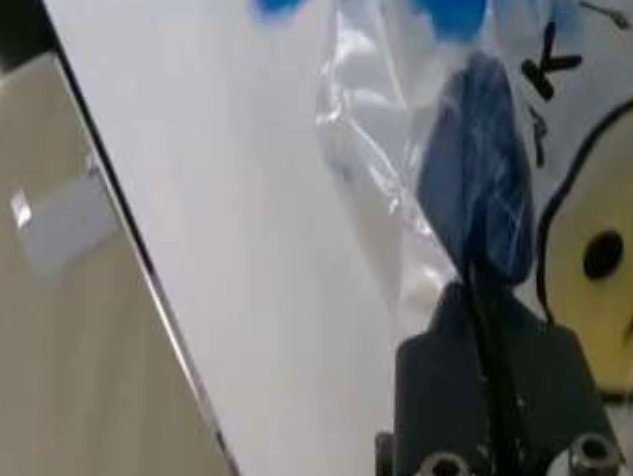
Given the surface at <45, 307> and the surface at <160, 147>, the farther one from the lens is the surface at <45, 307>.
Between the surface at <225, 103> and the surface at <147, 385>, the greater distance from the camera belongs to the surface at <147, 385>.
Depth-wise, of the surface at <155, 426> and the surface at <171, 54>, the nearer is the surface at <171, 54>.
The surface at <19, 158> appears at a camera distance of 2.11 m.
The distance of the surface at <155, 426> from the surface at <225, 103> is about 1.61 m.
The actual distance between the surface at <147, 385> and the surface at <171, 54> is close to 1.52 m.
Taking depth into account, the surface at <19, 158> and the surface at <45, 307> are 0.37 m apart.
